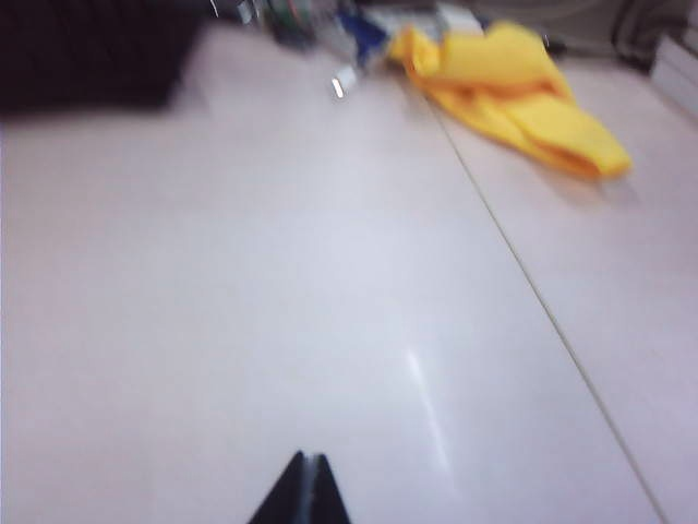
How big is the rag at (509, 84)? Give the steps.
Actual size ~ 23.3 cm
Edge pixels: (406, 28), (622, 146)
Apparent size = sqrt((622 - 406)**2 + (146 - 28)**2) = 246 px
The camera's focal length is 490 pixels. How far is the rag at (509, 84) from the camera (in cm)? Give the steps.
Depth = focal length * actual size / apparent size = 490 * 23.3 / 246 = 46.4 cm
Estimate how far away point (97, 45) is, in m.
0.355
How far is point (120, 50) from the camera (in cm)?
35.9
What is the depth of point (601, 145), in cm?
39.0
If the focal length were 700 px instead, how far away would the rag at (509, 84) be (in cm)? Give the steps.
Depth = focal length * actual size / apparent size = 700 * 23.3 / 246 = 66.3 cm
